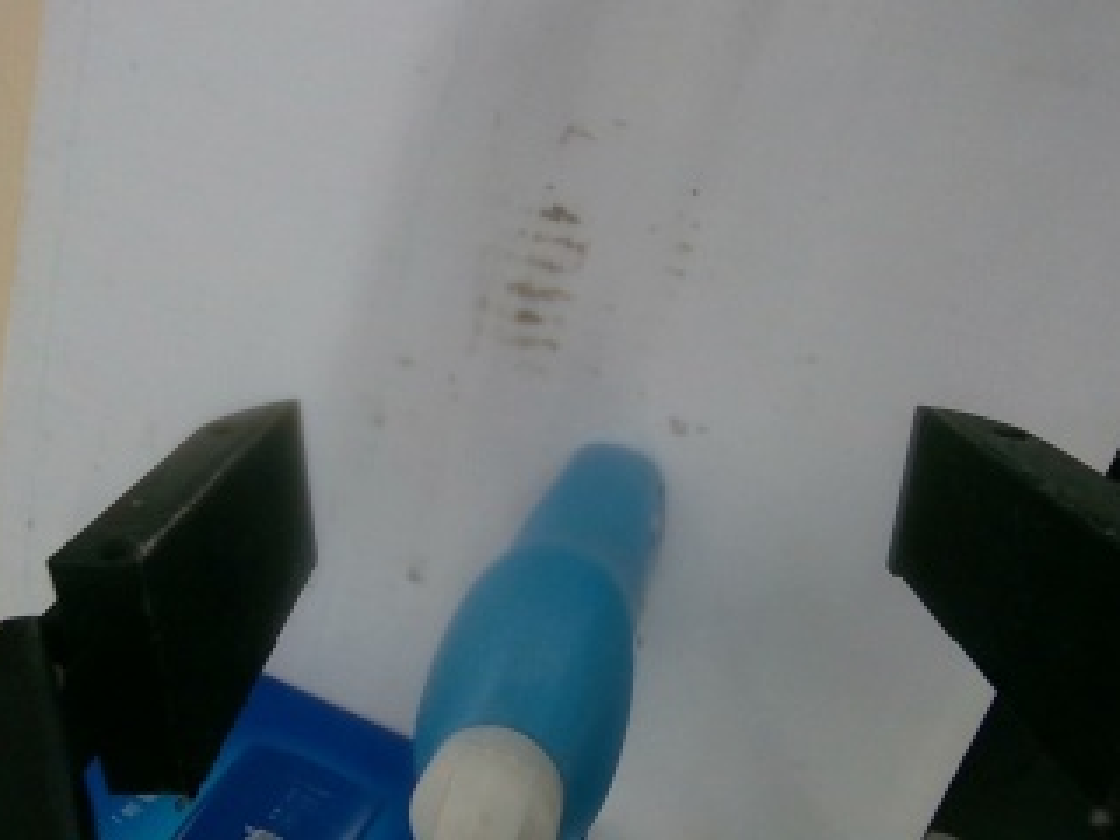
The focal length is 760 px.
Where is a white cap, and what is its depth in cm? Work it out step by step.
Pixel: (488, 792)
Endpoints: (421, 782), (561, 782)
Size in the image = 561 - 421 = 140 px
Actual size: about 3.1 cm
Depth = focal length * actual size / size in the image = 760 * 3.1 / 140 = 16.8 cm
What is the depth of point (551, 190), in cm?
31.9
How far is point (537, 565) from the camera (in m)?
0.201
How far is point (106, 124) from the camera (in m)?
0.357
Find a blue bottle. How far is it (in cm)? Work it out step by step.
Pixel: (526, 705)
Endpoints: (450, 631), (630, 662)
Size in the image = sqrt((630 - 450)^2 + (662 - 631)^2) = 183 px
Actual size: about 4.6 cm
Depth = focal length * actual size / size in the image = 760 * 4.6 / 183 = 19.1 cm
